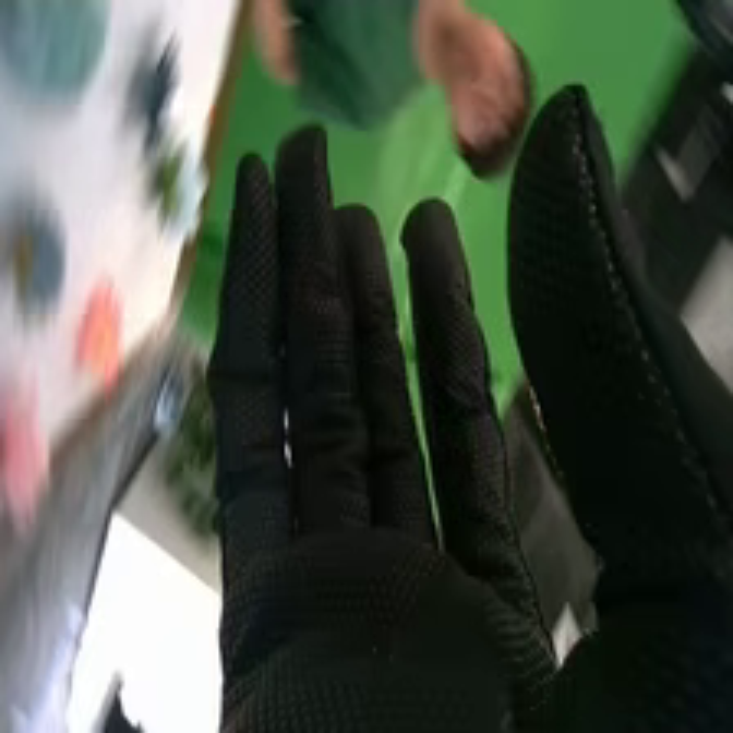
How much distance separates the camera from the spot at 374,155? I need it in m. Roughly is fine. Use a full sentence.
The spot at 374,155 is at a depth of 1.3 meters.
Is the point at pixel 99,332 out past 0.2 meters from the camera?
Yep.
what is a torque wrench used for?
it tightens bolts or nuts to a specific torque.
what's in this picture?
a black textured glove-like hand reaches up the middle of the view, with a blurry table of colorful items on the left and a bright green surface behind it.
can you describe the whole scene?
black fabric-covered fingers and a thumb fill the foreground, in front of a bright green area. to the left is a pale surface with blurry items in colors like blue-grey, orange and pink, and someone's bare arms and green clothing show at the top. much of the background is smeared by motion blur.
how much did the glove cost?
i can't tell the price from a photo.
